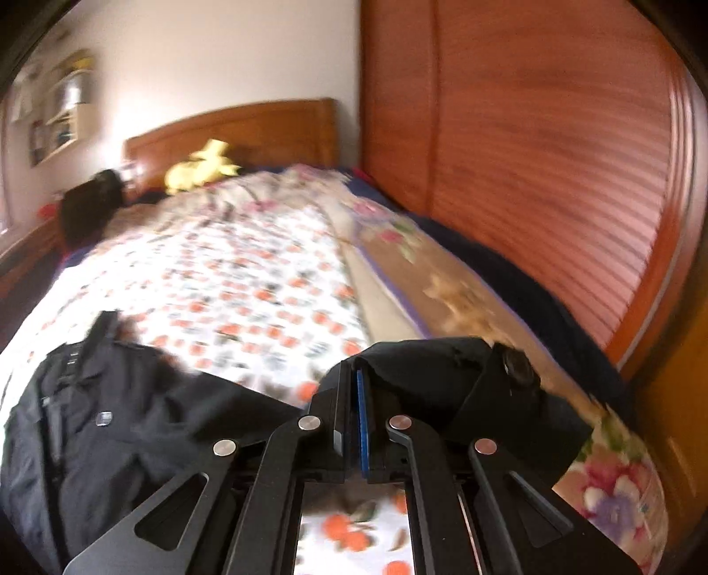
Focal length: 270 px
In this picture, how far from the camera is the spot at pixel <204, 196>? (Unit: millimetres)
The depth is 1174 millimetres.
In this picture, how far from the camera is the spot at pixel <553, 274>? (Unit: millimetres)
The depth is 396 millimetres.
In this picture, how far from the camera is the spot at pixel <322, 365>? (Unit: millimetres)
The depth is 333 millimetres.
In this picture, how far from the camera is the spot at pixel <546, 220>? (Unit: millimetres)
The depth is 386 millimetres.
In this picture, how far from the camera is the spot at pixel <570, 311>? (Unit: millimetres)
The depth is 361 millimetres.
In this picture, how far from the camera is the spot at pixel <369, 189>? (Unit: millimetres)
The depth is 1110 millimetres.
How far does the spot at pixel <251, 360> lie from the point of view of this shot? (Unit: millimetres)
That's 354 millimetres.
